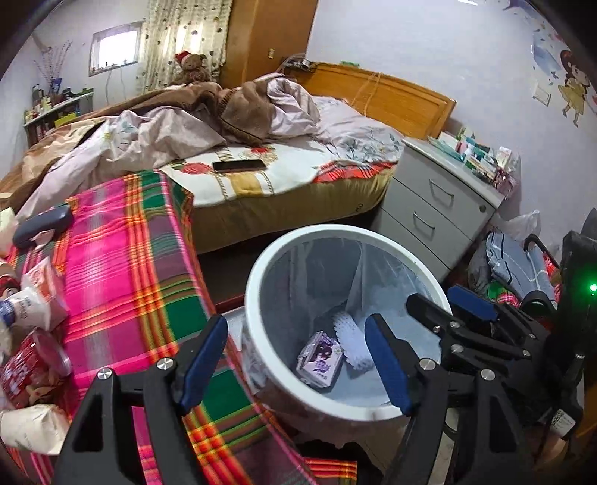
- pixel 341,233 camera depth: 11.8 inches
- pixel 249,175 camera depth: 23.5 inches
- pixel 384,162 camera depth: 31.7 inches
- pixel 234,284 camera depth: 26.0 inches
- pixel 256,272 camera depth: 8.8 inches
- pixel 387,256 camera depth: 11.9 inches
